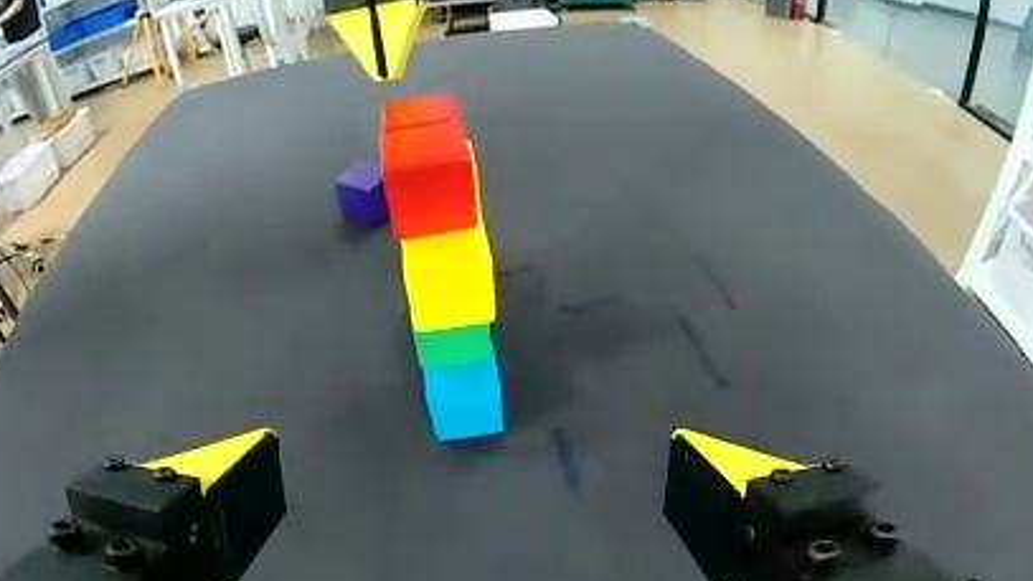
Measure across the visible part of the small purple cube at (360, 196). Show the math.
Real size: about 4.5 cm
Edge pixels: (355, 162), (366, 227)
Size in pixels = sqrt((366 - 355)^2 + (227 - 162)^2) = 66 px
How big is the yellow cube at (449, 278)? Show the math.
Real size: about 3.3 cm
Edge pixels: (443, 234), (456, 325)
Size in pixels = sqrt((456 - 443)^2 + (325 - 234)^2) = 92 px
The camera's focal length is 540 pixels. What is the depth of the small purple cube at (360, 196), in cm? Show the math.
Distance = focal length * real size / size in pixels = 540 * 4.5 / 66 = 36.8 cm
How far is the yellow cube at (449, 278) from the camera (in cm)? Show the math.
Distance = focal length * real size / size in pixels = 540 * 3.3 / 92 = 19.4 cm
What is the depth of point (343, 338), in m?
0.274
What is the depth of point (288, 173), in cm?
42.4
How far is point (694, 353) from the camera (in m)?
0.250
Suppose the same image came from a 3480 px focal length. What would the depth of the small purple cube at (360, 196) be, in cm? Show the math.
Distance = focal length * real size / size in pixels = 3480 * 4.5 / 66 = 237.3 cm
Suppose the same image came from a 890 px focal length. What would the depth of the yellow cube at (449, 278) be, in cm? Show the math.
Distance = focal length * real size / size in pixels = 890 * 3.3 / 92 = 31.9 cm
